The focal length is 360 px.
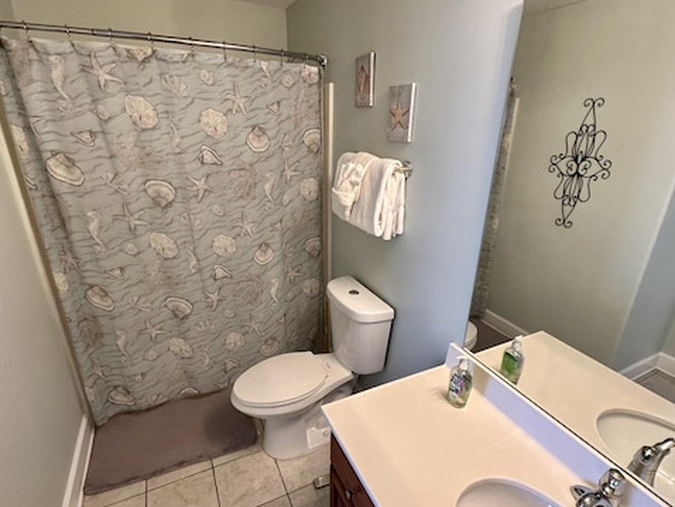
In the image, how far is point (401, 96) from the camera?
4.34ft

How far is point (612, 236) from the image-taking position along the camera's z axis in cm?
82

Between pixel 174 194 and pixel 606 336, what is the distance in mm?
1735

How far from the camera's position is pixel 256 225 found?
1.95m

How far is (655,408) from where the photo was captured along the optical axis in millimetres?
768

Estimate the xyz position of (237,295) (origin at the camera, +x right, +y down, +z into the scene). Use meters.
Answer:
(-0.55, 0.24, 2.04)

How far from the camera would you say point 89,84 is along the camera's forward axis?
1495 mm

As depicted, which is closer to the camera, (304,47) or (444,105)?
(444,105)

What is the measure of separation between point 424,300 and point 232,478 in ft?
4.01

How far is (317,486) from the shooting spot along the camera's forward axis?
160 cm

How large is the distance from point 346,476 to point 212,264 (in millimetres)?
1272

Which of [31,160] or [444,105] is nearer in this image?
[444,105]

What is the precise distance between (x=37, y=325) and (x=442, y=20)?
1.86m

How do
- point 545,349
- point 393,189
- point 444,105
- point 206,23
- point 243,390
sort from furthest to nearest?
point 206,23 > point 243,390 > point 393,189 > point 444,105 > point 545,349

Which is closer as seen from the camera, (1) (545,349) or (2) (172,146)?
(1) (545,349)

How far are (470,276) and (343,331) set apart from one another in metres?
0.77

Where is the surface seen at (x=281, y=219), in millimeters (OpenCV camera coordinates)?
(-302, -180, 1999)

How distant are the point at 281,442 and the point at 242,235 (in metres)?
1.06

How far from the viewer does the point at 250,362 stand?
220 centimetres

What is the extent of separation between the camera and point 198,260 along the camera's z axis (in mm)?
1886

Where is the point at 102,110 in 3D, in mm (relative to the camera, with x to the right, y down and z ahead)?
(-953, -575, 1530)

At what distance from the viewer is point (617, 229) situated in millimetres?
811

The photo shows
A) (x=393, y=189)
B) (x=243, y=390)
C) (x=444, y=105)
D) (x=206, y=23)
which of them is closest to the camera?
(x=444, y=105)
